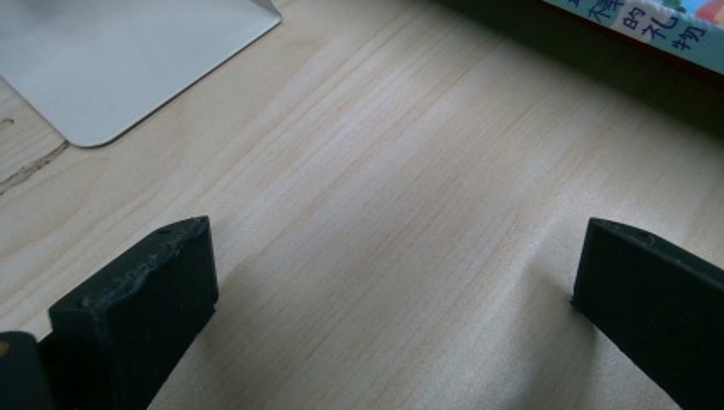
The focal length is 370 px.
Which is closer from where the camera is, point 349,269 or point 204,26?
point 349,269

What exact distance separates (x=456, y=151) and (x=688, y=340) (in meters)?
0.073

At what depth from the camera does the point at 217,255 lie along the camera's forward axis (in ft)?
0.334

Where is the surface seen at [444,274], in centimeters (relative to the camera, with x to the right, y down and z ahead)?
(2.2, 1.8, 9.9)

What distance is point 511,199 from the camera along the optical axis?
10.9 centimetres

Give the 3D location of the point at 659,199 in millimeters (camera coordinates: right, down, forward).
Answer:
(88, -2, 109)

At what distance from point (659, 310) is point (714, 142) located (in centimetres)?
8.9

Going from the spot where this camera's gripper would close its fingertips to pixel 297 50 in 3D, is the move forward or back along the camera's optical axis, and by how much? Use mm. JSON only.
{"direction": "forward", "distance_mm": 24}

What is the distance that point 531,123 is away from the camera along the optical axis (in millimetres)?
122

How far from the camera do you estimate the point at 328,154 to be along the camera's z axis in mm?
117

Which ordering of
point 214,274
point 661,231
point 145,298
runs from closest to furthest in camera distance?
point 145,298, point 214,274, point 661,231

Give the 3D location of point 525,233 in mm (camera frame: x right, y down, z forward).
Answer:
(46, 8, 104)

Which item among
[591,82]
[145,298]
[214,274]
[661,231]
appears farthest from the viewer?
[591,82]

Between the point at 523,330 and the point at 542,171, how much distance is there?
0.049 meters

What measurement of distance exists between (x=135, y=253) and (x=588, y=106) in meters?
0.138

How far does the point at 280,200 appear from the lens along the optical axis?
10.9 cm

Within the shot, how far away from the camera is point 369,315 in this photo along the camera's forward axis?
9.4 centimetres

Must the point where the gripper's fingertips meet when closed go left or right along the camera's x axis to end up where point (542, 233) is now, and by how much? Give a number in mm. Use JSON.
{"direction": "right", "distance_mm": 41}

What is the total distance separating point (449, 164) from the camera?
0.377 ft

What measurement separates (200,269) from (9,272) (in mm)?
66

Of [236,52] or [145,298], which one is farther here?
[236,52]

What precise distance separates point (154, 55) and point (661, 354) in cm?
16.8

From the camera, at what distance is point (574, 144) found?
0.388ft

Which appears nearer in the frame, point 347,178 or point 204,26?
point 347,178

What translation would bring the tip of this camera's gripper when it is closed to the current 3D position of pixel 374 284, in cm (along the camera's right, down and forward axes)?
(-0.6, 1.3, -1.6)

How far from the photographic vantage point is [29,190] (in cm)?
11.1

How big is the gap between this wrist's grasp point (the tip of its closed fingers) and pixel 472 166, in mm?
31
